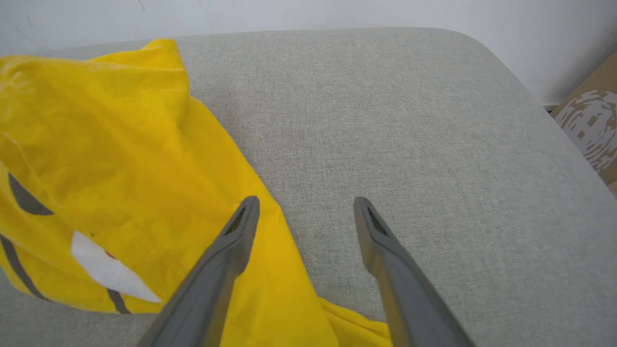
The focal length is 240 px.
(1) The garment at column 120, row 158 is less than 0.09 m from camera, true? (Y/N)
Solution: N.
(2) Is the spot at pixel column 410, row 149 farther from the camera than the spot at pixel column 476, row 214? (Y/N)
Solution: Y.
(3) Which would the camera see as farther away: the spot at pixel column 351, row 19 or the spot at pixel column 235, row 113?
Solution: The spot at pixel column 351, row 19 lies farther out.
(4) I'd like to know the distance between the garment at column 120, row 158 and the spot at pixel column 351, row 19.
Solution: It's about 0.480 m.
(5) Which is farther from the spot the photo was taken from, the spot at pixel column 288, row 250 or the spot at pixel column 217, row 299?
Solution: I'd go with the spot at pixel column 288, row 250.
